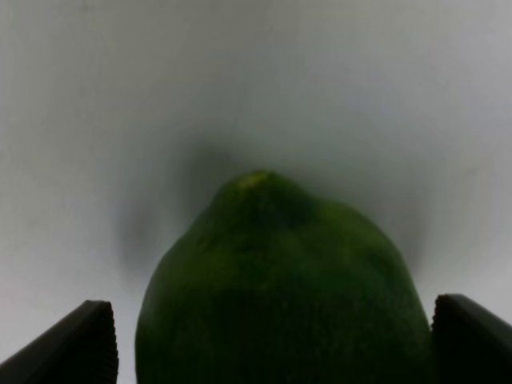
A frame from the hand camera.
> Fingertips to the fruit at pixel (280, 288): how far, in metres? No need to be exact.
Estimated at 0.03 metres.
